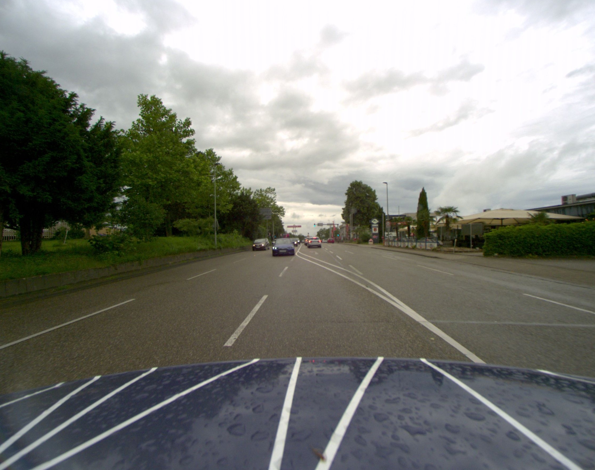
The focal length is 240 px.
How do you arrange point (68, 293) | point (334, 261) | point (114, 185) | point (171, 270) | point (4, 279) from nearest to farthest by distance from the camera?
point (4, 279) → point (68, 293) → point (114, 185) → point (171, 270) → point (334, 261)

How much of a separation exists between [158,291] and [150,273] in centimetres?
515

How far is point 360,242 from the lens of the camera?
163ft

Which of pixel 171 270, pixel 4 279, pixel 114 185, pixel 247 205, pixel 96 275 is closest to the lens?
pixel 4 279

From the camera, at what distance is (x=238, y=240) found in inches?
1231

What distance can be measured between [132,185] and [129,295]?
9047 millimetres

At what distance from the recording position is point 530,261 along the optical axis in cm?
1402

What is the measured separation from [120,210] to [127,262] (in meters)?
4.32

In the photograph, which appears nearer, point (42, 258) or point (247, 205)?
point (42, 258)

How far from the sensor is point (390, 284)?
8057 mm

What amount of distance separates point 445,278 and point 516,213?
1835cm

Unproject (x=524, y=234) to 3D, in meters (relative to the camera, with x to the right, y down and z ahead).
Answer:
(13.72, -0.05, 14.41)

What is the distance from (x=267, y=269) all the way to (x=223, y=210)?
20.5 metres

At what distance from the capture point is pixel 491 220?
2441cm

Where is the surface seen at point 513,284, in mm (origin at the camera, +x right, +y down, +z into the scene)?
(7512, 1733, 8276)

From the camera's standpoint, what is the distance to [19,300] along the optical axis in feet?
23.8

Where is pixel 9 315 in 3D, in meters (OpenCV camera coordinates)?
(-7.35, 2.05, 6.24)

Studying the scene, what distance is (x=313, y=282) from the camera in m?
8.82

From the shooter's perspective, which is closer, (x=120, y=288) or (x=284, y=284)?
(x=284, y=284)

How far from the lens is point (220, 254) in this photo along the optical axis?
23384mm

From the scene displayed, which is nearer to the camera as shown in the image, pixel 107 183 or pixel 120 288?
pixel 120 288

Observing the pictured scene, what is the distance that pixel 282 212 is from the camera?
181 feet

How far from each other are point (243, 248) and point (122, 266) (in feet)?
68.2
